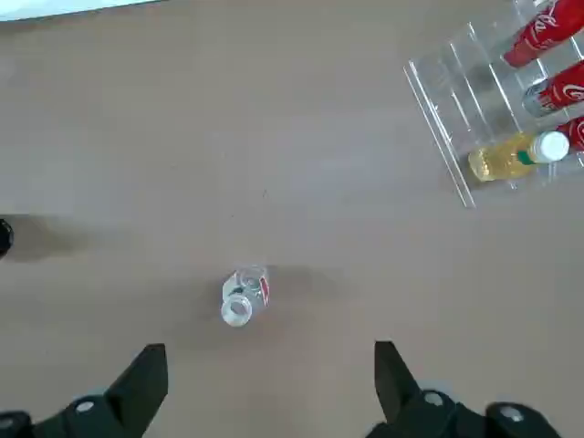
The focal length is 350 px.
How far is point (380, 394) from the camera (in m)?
0.127
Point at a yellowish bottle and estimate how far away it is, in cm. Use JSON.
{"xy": [511, 158], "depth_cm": 55.2}
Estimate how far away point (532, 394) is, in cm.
66.8
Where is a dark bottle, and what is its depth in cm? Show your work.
Pixel: (4, 237)
Edges: (6, 222), (6, 253)
Size in the image = 253 - 222 = 31 px
Physical size ≈ 5.9 cm
Distance = focal length · physical size / size in the image = 350 · 5.9 / 31 = 66.6 cm
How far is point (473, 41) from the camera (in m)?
0.649
